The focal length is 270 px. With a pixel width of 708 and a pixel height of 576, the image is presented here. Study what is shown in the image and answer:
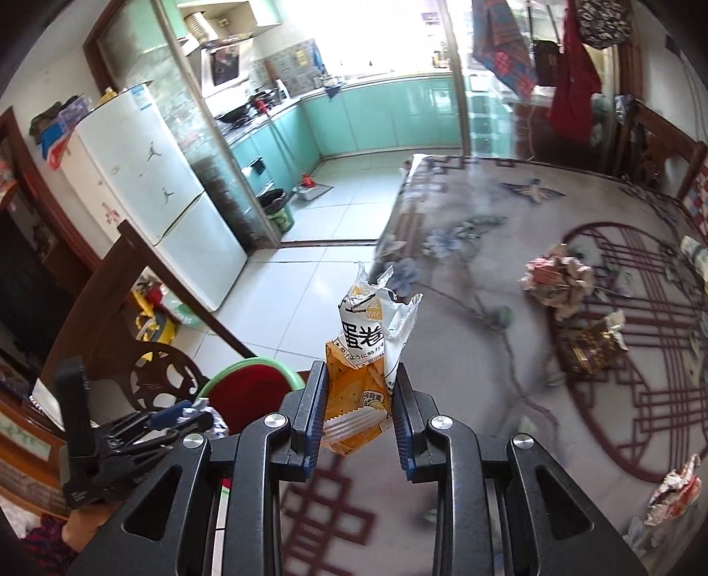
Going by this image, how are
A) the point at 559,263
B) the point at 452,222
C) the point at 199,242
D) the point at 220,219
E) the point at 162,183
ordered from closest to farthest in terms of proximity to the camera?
the point at 559,263
the point at 452,222
the point at 162,183
the point at 199,242
the point at 220,219

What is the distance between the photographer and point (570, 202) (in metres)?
0.37

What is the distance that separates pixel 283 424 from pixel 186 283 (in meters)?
1.60

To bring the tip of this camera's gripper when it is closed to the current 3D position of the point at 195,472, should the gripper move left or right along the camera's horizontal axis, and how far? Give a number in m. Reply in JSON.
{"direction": "left", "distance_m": 0.043}

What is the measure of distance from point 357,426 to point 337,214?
1.89 metres

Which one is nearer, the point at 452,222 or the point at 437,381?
the point at 437,381

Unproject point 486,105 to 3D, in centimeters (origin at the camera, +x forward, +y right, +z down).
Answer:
(77.4, 51.3, -75.3)

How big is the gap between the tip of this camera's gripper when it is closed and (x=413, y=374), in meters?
0.17

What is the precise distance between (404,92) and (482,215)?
2.21 metres

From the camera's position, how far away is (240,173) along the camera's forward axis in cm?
140.4

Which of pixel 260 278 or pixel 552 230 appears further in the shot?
pixel 260 278

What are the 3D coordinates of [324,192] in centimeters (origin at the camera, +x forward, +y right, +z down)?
(214.8, -25.6, -89.2)

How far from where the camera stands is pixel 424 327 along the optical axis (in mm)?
309

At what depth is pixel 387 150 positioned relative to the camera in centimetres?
238.9

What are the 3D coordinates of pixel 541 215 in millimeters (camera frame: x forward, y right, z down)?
(367, 316, -142)

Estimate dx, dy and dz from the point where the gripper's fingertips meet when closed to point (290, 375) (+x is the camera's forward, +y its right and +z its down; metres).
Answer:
(0.264, -0.097, 0.078)

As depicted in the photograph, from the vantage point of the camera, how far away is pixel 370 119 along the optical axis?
2151 millimetres

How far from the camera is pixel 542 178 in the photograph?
428 millimetres

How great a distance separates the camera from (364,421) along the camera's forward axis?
0.331 ft

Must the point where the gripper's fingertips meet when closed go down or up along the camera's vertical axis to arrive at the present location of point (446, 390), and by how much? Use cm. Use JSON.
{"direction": "down", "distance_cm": 5.6}

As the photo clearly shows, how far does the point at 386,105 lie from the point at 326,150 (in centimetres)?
82.0

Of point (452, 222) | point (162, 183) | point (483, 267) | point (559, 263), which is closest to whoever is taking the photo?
point (559, 263)

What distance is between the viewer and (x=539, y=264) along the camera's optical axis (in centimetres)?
25.4

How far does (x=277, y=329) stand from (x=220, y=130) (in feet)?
3.85

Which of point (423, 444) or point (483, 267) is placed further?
point (483, 267)

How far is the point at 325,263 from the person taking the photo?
5.180ft

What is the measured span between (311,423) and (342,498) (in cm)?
20.1
